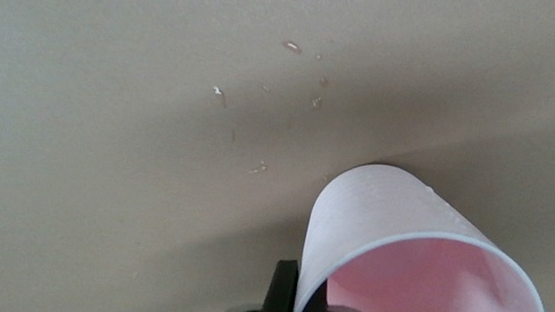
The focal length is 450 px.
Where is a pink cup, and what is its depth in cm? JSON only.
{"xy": [400, 258], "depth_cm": 20.6}
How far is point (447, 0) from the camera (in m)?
0.18
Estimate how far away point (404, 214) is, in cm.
13.5
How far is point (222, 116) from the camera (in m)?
0.20
